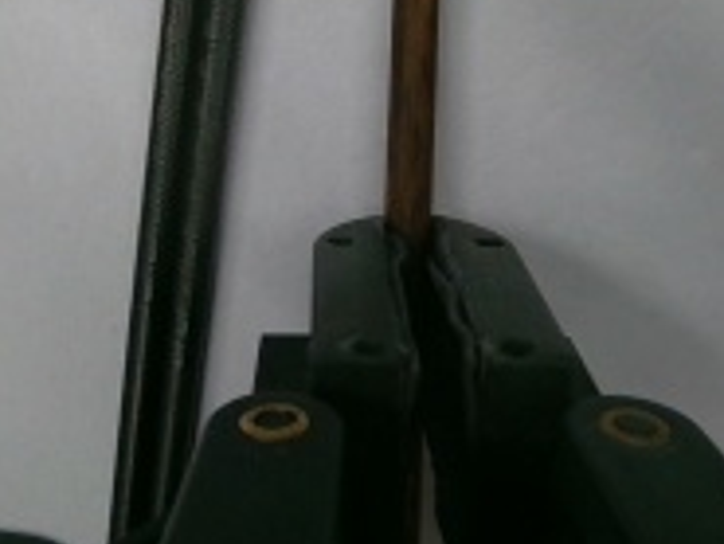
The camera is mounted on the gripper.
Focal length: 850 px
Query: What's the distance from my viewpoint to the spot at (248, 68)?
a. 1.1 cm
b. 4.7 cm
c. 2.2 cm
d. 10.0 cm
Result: d. 10.0 cm
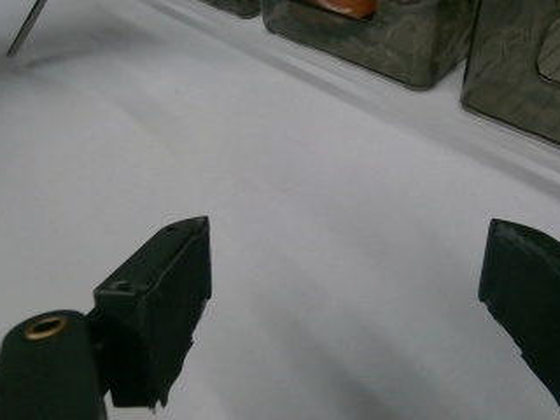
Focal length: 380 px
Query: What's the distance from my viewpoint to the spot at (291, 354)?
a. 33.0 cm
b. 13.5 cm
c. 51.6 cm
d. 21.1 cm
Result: b. 13.5 cm
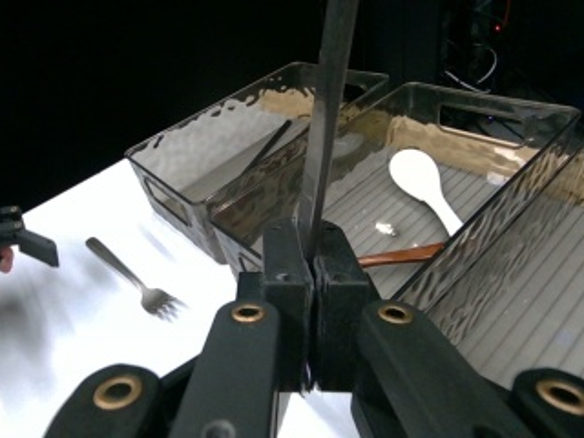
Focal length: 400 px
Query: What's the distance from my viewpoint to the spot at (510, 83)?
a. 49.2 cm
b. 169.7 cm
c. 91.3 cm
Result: b. 169.7 cm
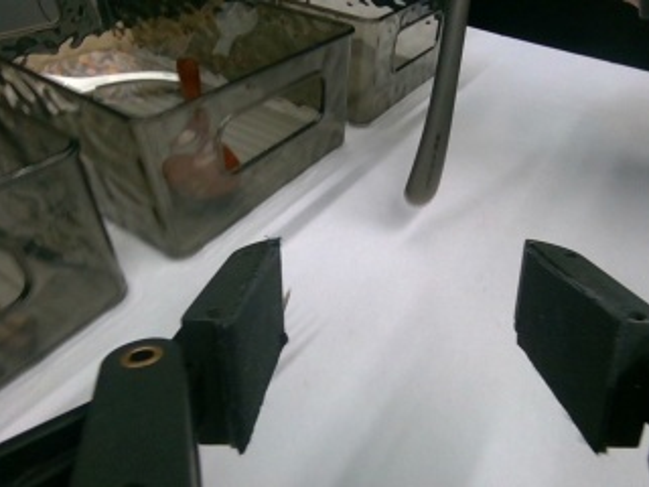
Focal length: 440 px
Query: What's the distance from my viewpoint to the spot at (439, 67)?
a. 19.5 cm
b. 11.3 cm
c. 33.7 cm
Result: a. 19.5 cm
